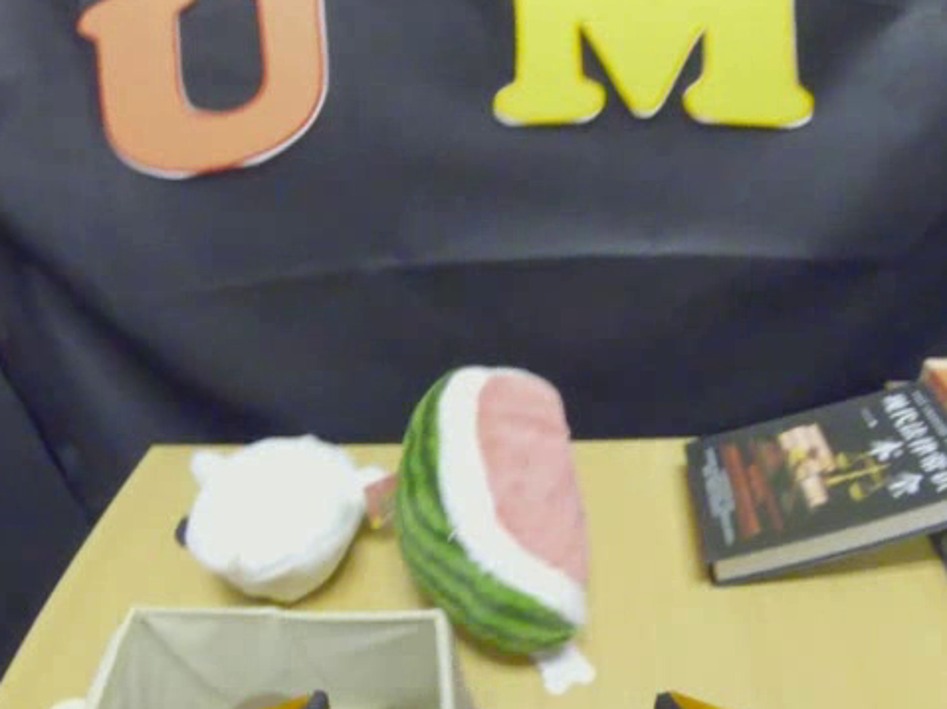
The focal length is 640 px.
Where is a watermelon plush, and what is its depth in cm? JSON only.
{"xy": [484, 504], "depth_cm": 43.9}
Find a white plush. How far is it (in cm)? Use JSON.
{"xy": [282, 490], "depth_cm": 49.8}
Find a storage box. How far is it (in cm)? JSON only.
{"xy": [193, 662], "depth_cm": 33.6}
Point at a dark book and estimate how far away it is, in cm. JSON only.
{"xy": [837, 480], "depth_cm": 50.0}
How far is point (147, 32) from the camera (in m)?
0.522
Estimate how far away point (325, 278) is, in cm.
71.1
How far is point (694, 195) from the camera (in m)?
0.653
